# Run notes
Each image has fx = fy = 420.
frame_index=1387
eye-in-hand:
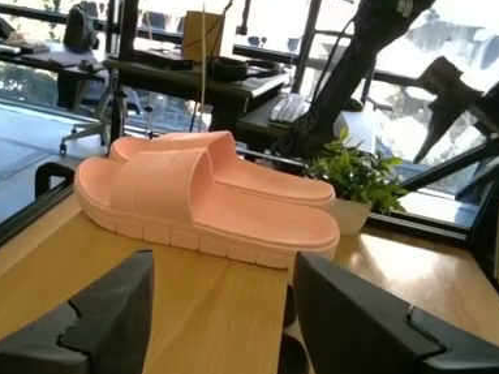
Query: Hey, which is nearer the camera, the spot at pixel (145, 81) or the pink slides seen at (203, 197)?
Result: the pink slides seen at (203, 197)
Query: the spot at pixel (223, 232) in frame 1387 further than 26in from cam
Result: no
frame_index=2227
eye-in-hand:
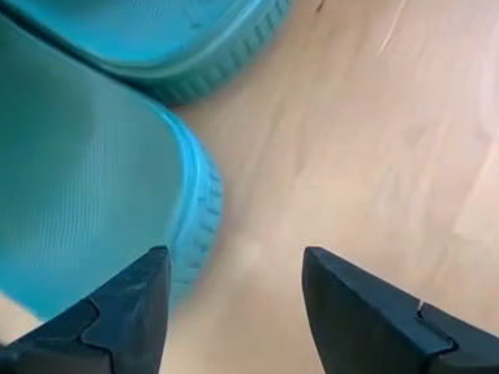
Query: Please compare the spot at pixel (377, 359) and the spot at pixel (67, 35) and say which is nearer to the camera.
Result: the spot at pixel (377, 359)
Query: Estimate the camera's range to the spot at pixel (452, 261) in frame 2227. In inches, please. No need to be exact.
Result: 5in
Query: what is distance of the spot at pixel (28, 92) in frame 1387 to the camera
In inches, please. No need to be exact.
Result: 122in
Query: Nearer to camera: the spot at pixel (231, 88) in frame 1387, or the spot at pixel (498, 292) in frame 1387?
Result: the spot at pixel (498, 292) in frame 1387
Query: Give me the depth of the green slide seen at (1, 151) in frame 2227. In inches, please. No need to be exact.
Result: 6in
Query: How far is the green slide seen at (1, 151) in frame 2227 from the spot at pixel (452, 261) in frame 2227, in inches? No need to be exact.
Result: 6in
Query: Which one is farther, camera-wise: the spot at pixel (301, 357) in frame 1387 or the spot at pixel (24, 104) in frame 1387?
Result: the spot at pixel (24, 104) in frame 1387
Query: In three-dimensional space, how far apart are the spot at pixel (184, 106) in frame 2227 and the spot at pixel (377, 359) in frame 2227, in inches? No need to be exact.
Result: 5in
